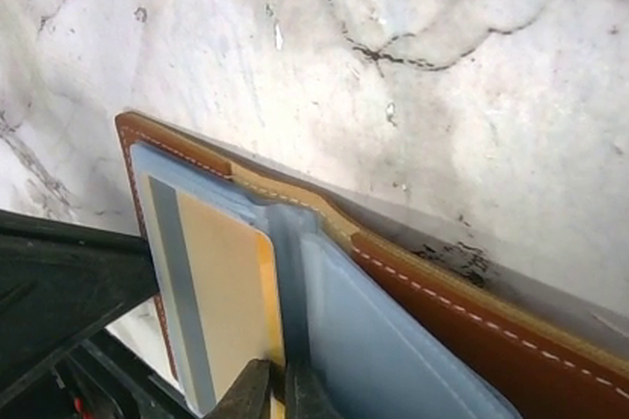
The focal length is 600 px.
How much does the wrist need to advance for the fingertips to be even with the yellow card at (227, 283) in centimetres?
1.5
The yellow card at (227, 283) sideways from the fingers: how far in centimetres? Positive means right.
-1.3
